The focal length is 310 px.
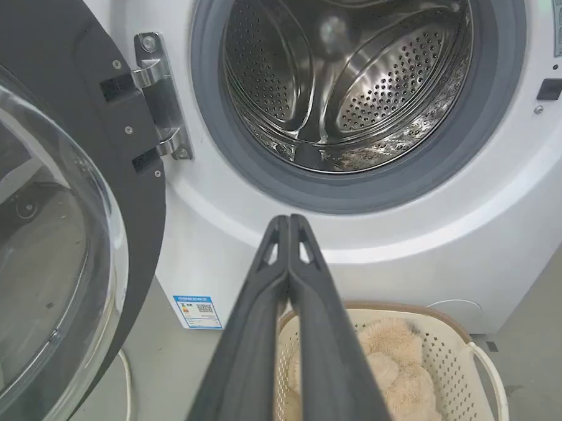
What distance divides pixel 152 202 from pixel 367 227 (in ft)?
0.92

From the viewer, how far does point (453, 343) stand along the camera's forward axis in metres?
0.45

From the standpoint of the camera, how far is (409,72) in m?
0.63

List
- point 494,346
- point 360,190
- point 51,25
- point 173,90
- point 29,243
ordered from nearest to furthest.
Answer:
point 51,25 < point 29,243 < point 173,90 < point 360,190 < point 494,346

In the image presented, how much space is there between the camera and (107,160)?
28.0 centimetres

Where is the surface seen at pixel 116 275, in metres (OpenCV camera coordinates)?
(-0.129, 0.051, 0.245)

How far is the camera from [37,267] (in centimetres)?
27.6

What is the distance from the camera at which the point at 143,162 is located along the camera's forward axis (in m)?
0.32

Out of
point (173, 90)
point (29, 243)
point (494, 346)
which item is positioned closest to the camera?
point (29, 243)

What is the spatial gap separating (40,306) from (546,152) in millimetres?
548

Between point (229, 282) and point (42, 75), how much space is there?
37.2 cm

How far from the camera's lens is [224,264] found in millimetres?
480

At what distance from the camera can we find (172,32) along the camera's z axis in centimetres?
30.0

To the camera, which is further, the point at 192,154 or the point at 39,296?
the point at 192,154

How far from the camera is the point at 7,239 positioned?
0.25 meters

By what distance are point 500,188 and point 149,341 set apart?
0.68 metres

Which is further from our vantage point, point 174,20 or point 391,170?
point 391,170

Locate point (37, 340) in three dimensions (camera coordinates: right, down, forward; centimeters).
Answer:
(-22.1, 11.9, 28.1)

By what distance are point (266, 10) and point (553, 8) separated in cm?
47.8

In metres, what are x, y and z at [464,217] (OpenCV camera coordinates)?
(0.248, 0.010, 0.395)

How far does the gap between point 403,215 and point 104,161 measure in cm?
35.5

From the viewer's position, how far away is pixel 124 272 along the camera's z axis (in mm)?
249
